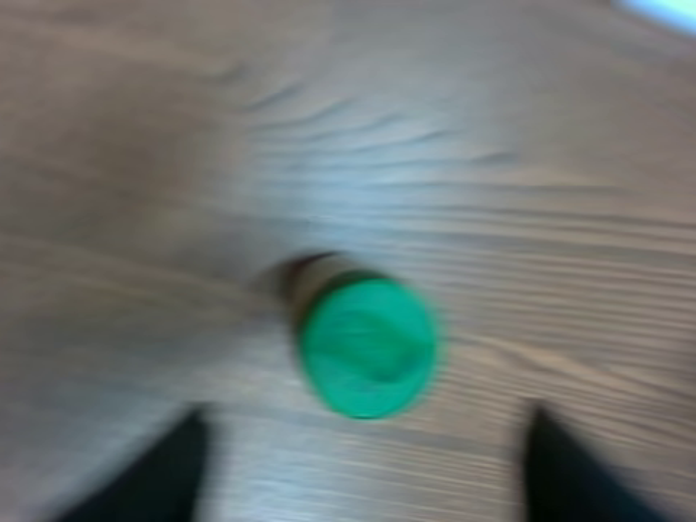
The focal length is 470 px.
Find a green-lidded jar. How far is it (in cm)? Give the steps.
Position in the image: (366, 328)
Edge pixels: (298, 347), (434, 318)
Size in pixels = sqrt((434 - 298)^2 + (347 - 318)^2) = 139 px
True size: about 6.3 cm
Distance from the camera = focal length * true size / size in pixels = 470 * 6.3 / 139 = 21.3 cm
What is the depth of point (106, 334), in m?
0.27
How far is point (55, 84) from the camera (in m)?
0.25
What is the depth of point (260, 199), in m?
0.28
